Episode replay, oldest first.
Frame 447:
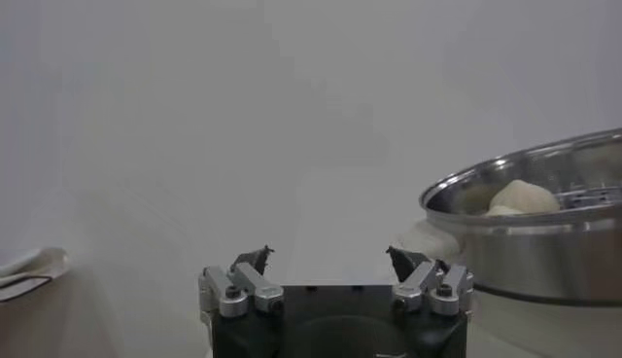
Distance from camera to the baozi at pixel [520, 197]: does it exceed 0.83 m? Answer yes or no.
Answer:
no
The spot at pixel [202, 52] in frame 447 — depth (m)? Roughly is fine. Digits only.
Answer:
0.60
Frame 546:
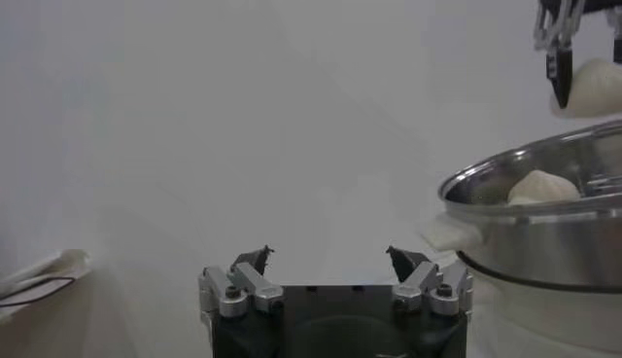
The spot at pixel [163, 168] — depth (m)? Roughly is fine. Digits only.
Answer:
0.63
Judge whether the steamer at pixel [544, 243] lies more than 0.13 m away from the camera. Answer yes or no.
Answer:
yes
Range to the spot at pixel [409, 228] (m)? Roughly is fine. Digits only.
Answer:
0.69
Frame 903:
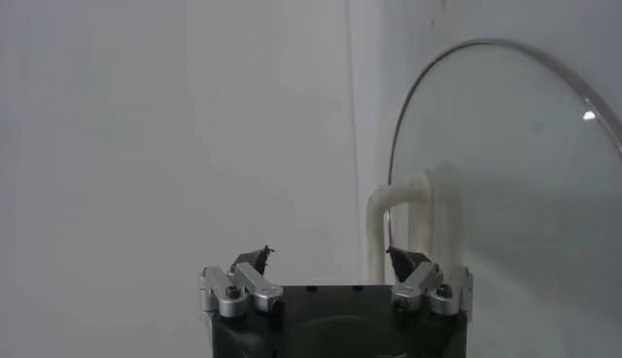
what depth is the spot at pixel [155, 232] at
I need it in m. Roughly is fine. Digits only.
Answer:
0.50
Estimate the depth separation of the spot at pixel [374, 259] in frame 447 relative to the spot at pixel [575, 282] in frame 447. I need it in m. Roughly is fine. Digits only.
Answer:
0.45
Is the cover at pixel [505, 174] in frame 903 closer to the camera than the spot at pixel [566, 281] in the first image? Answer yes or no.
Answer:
yes
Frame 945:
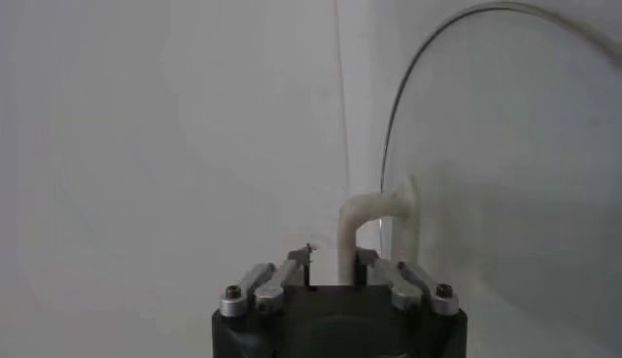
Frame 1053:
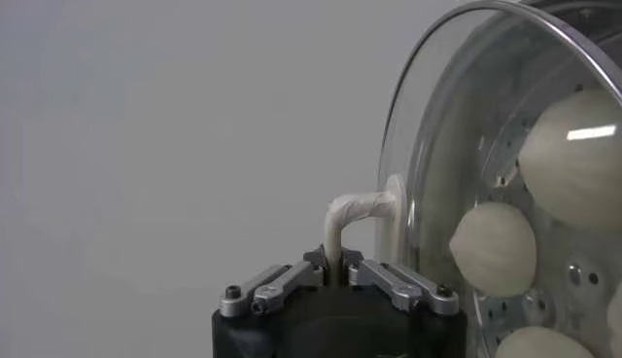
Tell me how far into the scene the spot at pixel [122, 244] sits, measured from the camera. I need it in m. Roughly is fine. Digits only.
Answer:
0.51
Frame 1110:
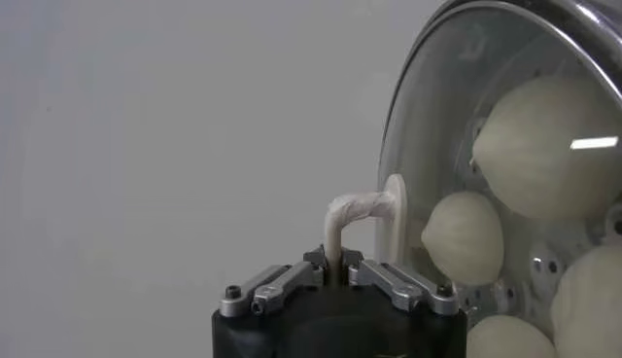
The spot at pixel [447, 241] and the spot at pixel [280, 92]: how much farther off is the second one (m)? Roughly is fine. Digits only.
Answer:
0.27
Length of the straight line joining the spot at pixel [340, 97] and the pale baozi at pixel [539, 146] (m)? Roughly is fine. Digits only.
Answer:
0.39
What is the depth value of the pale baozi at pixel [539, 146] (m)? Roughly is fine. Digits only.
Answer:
0.16
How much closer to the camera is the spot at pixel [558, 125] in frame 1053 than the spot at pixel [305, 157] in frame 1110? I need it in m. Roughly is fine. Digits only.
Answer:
0.35
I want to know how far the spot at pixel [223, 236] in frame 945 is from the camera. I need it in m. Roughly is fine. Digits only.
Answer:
0.48
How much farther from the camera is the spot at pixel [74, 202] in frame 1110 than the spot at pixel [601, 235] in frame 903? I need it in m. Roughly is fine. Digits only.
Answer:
0.37
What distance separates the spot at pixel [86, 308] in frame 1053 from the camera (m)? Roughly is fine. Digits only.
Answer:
0.51
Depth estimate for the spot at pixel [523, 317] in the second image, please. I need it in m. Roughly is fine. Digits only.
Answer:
0.29
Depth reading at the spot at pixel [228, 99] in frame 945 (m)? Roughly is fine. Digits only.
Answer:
0.47
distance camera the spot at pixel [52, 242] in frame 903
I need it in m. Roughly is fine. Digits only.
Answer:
0.47
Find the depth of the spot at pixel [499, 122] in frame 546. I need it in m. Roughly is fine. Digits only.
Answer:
0.67
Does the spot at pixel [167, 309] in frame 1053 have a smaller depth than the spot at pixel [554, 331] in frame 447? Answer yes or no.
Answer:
no
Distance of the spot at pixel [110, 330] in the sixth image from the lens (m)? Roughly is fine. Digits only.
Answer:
0.52
